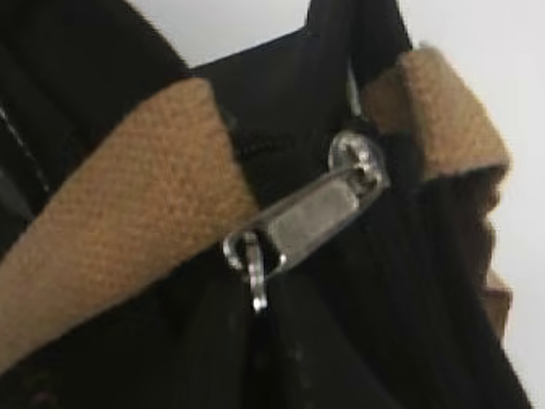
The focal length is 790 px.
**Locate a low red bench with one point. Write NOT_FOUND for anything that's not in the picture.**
NOT_FOUND

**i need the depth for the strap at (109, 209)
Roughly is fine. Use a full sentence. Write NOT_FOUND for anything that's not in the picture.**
The camera is separated from the strap at (109, 209) by 121 mm.

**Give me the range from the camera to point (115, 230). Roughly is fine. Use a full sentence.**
The z-distance from the camera to point (115, 230) is 121 mm.

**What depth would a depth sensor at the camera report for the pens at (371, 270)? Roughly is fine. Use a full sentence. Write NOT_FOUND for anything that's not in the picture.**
NOT_FOUND

